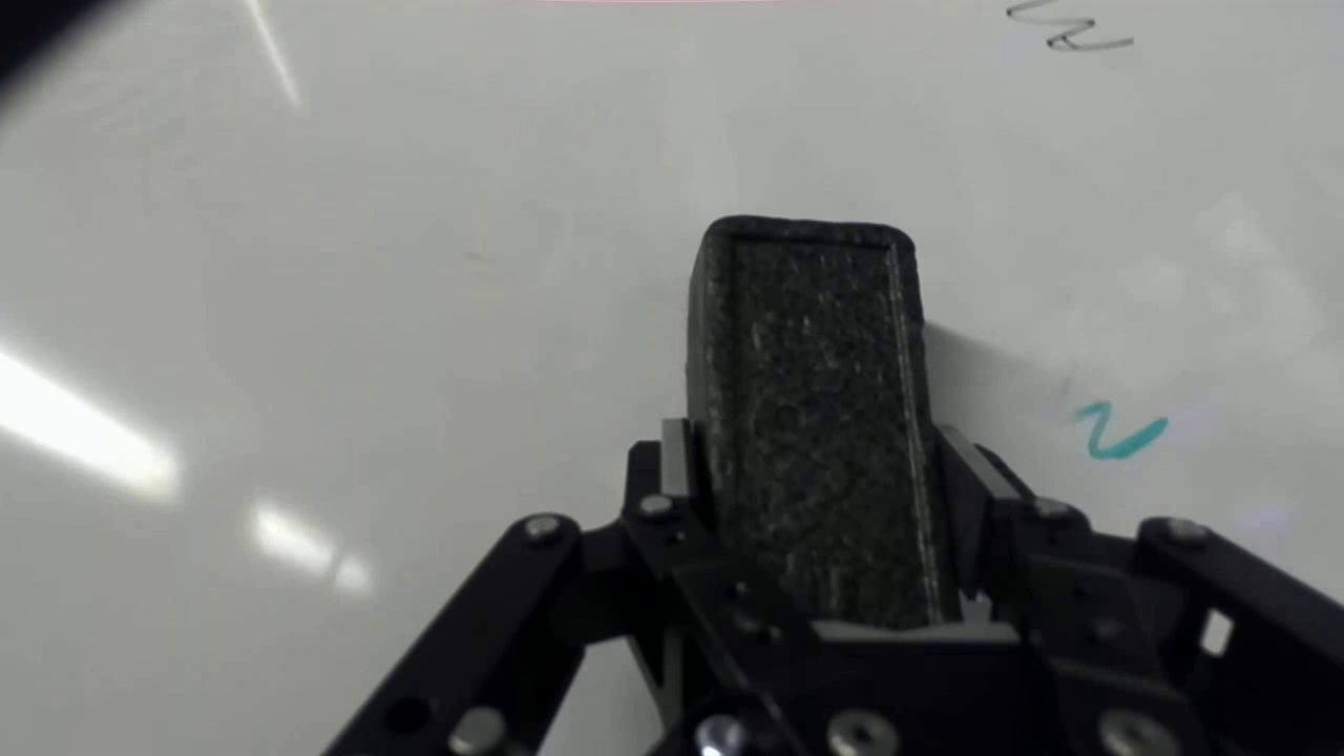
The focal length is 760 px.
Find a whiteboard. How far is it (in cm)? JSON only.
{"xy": [361, 206], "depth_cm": 19.8}
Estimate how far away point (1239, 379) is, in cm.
22.2
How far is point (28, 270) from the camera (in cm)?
18.1
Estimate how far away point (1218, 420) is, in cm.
21.6
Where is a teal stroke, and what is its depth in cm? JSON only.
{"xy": [1121, 449], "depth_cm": 20.7}
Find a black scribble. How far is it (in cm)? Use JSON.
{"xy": [1062, 43], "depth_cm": 26.7}
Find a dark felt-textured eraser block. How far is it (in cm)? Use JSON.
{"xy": [804, 334], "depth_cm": 15.5}
